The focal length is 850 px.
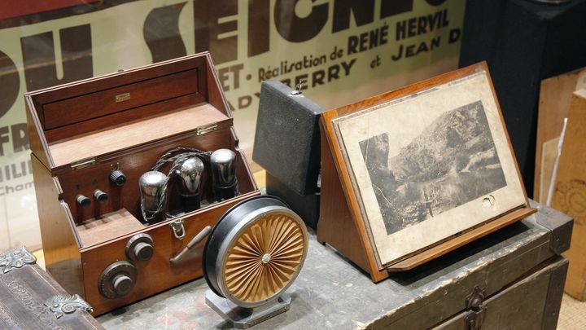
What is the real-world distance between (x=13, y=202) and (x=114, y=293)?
3.08ft

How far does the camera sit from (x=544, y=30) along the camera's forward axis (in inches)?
120

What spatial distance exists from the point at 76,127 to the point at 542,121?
1.79m

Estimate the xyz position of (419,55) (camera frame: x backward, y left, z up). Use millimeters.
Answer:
(-3781, -565, 490)

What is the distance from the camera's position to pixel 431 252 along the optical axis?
211 centimetres

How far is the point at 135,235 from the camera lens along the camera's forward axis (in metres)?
1.93

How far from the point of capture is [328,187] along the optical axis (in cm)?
211

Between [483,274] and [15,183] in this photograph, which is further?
[15,183]

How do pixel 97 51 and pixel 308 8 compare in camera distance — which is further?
pixel 308 8

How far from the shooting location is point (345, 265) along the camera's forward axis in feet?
7.13

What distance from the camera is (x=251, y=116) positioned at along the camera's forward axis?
3264 mm

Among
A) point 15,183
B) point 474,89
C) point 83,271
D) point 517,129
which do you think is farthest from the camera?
point 517,129

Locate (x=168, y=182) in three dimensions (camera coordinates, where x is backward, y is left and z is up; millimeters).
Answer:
(-2102, 310, -42)

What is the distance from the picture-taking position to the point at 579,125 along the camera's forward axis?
2.81 meters

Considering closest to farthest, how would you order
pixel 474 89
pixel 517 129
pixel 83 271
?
pixel 83 271 < pixel 474 89 < pixel 517 129

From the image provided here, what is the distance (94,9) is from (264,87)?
750mm

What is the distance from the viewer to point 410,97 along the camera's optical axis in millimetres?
2150

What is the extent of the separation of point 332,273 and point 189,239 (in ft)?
1.24

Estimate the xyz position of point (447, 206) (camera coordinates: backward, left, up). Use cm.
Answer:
(-217, -40, -11)

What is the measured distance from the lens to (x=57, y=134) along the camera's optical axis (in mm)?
2025

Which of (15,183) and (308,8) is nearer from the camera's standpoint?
(15,183)

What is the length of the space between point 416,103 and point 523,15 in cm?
115

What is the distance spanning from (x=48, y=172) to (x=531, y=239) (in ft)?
4.16
